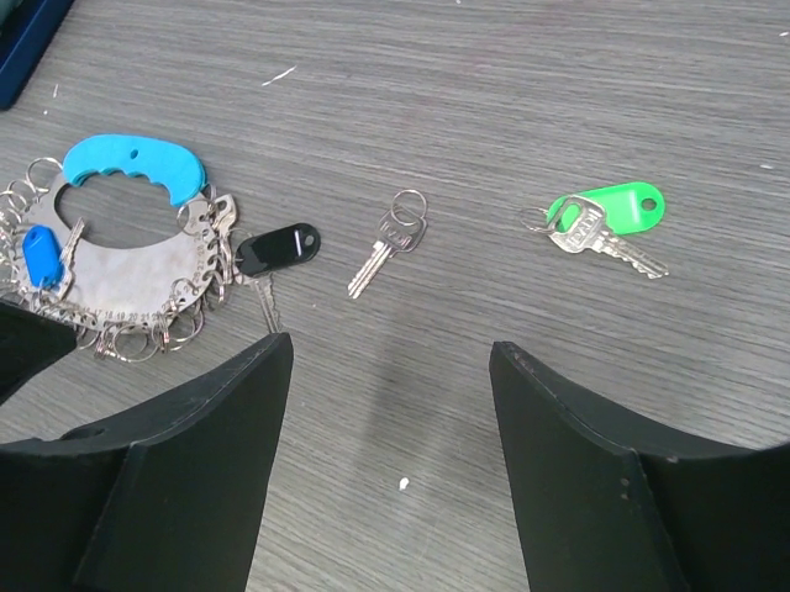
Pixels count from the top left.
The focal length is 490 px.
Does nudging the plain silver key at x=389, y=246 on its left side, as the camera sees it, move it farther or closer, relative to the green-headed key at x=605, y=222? Closer.
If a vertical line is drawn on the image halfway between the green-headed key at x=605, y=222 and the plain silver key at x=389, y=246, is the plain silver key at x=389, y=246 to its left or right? Left.
